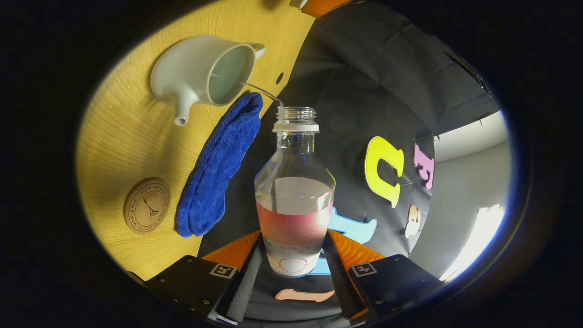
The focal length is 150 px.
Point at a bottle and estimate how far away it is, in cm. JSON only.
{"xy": [294, 179], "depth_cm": 8.8}
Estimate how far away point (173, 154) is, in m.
0.16
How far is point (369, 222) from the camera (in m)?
0.55
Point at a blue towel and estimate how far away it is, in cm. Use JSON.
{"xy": [201, 203], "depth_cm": 25.6}
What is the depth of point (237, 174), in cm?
48.0
